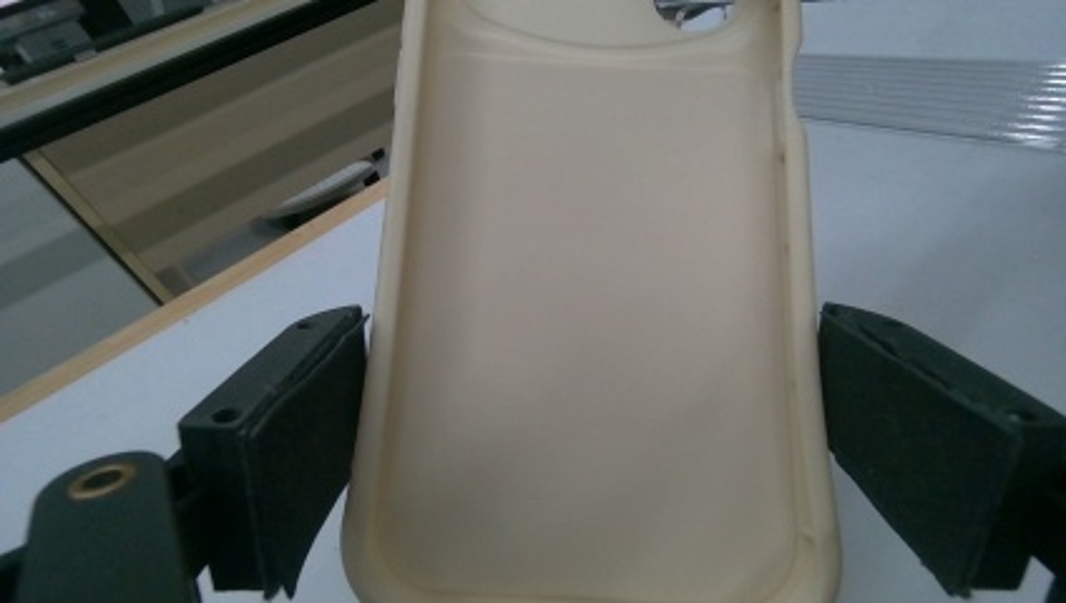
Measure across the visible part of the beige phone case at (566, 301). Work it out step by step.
Physical size ≈ 7.6 cm
Endpoints: (378, 301), (813, 301)
Size in pixels = 813 − 378 = 435 px
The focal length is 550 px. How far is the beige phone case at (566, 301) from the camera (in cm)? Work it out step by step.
Depth = focal length × physical size / size in pixels = 550 × 7.6 / 435 = 9.6 cm
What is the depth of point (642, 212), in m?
0.107
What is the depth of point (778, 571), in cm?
8.5
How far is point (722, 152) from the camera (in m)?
0.111
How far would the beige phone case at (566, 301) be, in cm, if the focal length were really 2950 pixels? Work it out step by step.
Depth = focal length × physical size / size in pixels = 2950 × 7.6 / 435 = 51.5 cm
